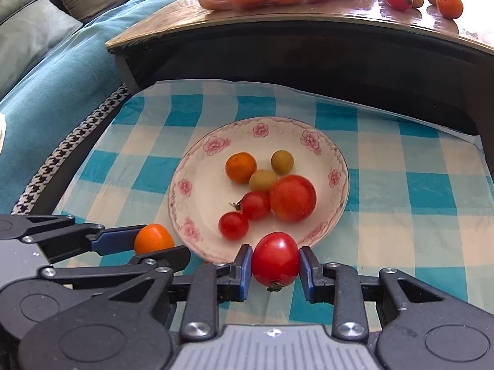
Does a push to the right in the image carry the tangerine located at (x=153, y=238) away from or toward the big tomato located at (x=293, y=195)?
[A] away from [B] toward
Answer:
[B]
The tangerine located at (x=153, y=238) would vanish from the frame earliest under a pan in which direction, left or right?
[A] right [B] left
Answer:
[A]
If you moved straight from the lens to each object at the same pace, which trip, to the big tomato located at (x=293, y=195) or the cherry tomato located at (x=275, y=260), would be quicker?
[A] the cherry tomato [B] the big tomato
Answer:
[A]
